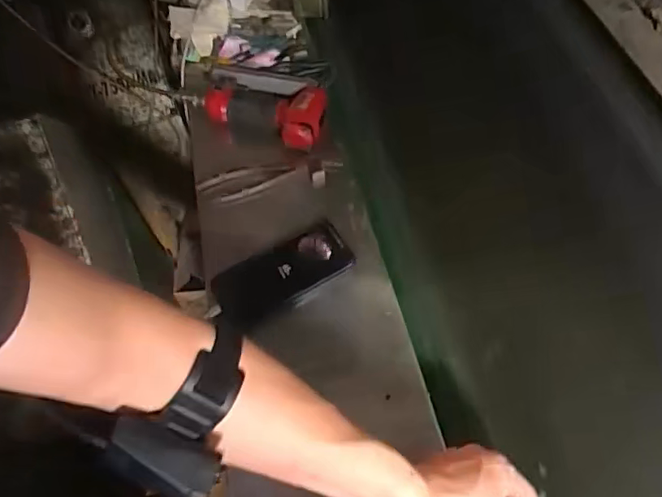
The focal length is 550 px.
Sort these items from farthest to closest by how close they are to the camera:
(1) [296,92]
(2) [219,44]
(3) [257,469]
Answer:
1. (2) [219,44]
2. (1) [296,92]
3. (3) [257,469]

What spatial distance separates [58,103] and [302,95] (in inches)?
26.45

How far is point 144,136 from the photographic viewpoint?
1.25m

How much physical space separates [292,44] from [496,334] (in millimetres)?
695

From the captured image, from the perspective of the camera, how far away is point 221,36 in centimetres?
104.2

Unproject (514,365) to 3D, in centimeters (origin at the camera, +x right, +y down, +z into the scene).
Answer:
(21.7, 13.8, 65.7)

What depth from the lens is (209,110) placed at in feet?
2.83

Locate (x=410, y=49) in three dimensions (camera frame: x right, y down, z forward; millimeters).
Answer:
(212, -529, 1453)

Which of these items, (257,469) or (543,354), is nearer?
(257,469)

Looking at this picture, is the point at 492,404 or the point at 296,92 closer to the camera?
the point at 492,404

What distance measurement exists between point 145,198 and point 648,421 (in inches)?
46.52

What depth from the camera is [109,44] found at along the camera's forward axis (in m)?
1.15

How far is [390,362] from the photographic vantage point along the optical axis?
61.3cm

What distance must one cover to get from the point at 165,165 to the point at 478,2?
0.84m

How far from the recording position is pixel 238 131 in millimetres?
905

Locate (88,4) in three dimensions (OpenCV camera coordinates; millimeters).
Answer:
(-523, -528, 1177)

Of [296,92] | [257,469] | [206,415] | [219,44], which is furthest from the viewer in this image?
[219,44]

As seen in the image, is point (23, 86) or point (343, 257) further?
point (23, 86)

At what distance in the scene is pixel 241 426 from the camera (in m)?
0.39

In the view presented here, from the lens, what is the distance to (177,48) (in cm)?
99.6

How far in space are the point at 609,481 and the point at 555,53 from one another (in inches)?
45.94

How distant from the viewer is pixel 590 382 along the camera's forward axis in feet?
2.08

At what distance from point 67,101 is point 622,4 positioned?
1175 millimetres
